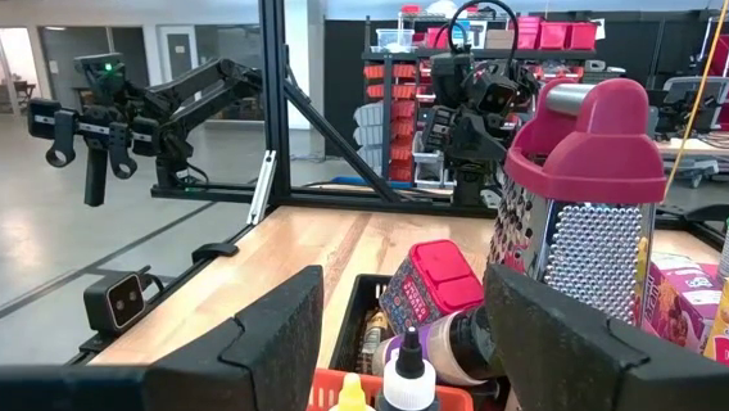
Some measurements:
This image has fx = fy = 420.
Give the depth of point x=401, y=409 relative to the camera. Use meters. 0.207
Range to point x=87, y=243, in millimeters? 2756
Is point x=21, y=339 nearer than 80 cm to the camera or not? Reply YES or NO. NO
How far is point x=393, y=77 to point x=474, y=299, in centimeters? 251.9
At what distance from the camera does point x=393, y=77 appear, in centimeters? 266.6
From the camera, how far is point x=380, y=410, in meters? 0.216
